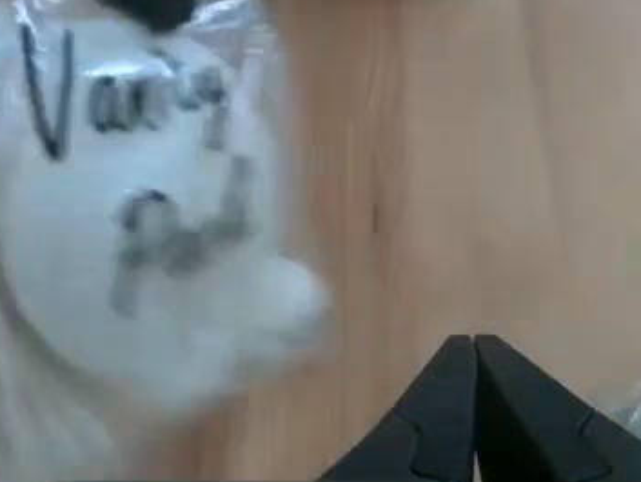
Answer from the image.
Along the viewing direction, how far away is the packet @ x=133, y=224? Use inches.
I'd say 6.8 inches.
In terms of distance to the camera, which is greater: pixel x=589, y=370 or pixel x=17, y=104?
Pixel x=17, y=104 is further away.
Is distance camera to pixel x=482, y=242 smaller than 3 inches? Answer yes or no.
No.
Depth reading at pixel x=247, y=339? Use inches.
Its depth is about 6.3 inches.
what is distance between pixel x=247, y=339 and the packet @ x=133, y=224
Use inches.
1.8 inches or so.
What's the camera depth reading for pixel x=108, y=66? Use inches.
It's about 7.4 inches away.
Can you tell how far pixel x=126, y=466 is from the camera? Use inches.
About 5.9 inches from the camera.
